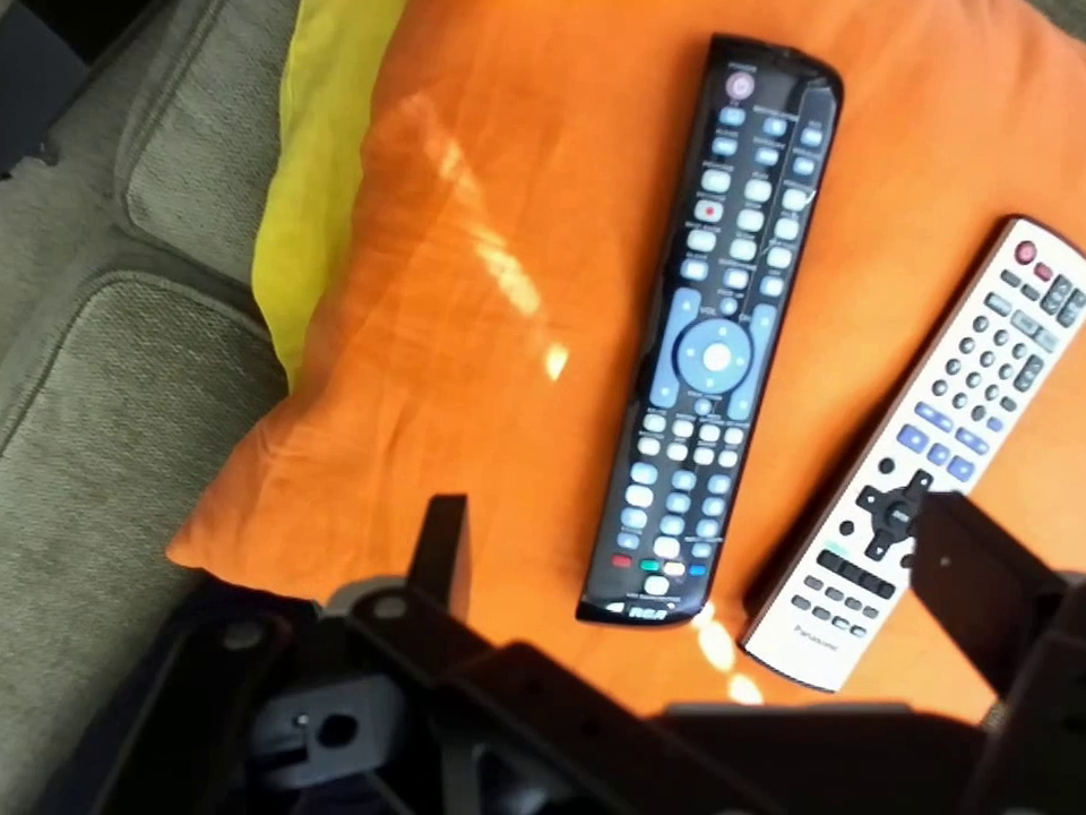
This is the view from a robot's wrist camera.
**Question:** Can the hand, opened 2 centimeters, get around the black remote controller?
**Answer:** No

**Question:** How far does the black remote controller extend at its longest, in centimeters?
**Answer:** 20.0 centimeters

**Question:** What's the range from the camera to the black remote controller, in centimeters?
**Answer:** 26.4 centimeters

